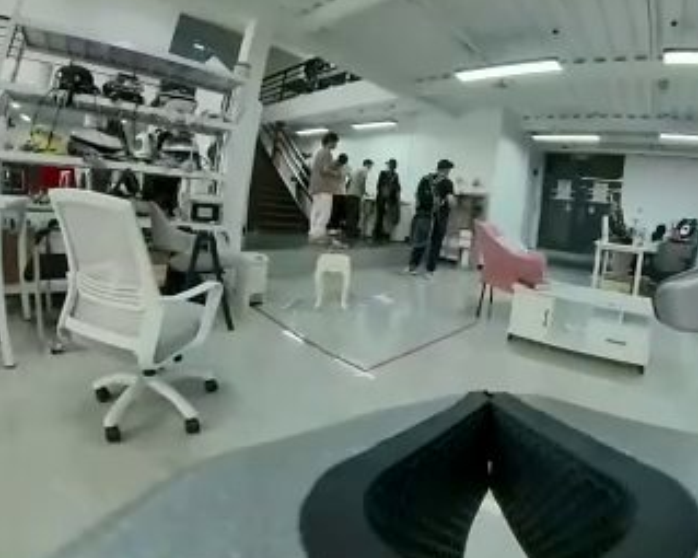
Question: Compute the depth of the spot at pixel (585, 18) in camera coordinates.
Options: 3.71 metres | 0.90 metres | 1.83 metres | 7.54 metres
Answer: 1.83 metres

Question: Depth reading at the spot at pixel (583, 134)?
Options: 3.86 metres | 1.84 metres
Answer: 3.86 metres

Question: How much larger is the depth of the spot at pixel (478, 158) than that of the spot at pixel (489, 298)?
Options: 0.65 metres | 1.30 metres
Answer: 1.30 metres

